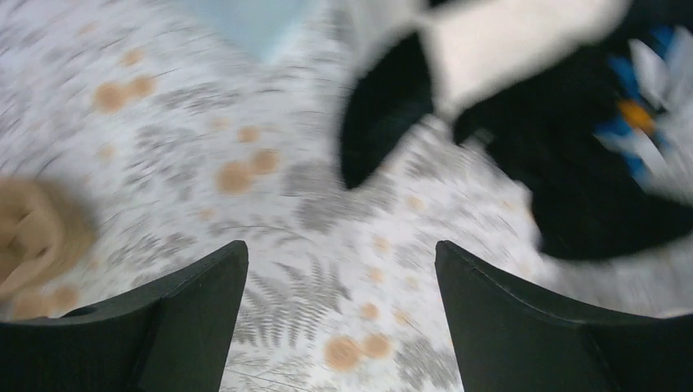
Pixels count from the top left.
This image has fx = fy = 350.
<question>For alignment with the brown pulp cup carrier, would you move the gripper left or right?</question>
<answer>Left</answer>
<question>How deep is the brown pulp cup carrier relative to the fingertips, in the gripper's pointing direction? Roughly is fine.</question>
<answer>11 cm</answer>
